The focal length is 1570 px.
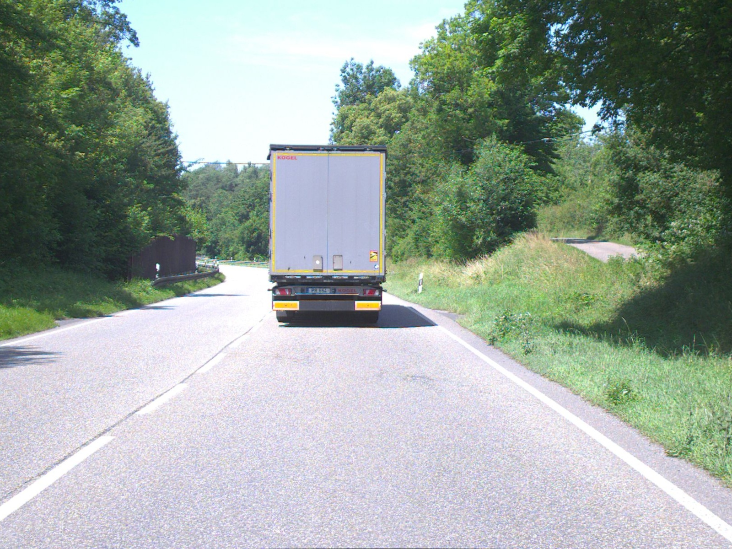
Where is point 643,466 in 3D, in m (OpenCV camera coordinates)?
(2.06, 1.42, 11.61)

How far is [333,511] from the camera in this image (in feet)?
31.2

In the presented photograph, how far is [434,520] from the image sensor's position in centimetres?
915

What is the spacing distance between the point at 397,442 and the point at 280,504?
339 cm

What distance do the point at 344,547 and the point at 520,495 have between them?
2283mm

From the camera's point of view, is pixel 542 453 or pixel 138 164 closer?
pixel 542 453

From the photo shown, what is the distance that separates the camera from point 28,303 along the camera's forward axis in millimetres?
38361

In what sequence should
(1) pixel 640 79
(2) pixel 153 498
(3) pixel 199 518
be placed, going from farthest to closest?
(1) pixel 640 79 → (2) pixel 153 498 → (3) pixel 199 518

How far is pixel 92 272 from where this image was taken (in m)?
60.2

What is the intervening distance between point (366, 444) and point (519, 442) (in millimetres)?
1318

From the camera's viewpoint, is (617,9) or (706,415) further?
(617,9)

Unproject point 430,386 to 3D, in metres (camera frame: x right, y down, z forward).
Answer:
(0.77, 1.35, 18.96)

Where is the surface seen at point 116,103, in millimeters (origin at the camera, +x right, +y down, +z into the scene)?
(-10437, -7118, 65555)

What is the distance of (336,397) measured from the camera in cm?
1742

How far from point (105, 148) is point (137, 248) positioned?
7.60 meters

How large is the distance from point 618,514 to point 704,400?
5205 millimetres

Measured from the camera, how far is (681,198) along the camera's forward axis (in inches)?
1693

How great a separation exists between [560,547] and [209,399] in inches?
365

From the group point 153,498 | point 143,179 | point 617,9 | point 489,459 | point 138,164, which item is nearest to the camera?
point 153,498

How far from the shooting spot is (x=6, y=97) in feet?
145

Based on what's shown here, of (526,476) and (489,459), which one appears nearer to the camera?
(526,476)

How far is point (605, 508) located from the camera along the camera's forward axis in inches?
378

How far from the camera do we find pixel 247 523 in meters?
9.04
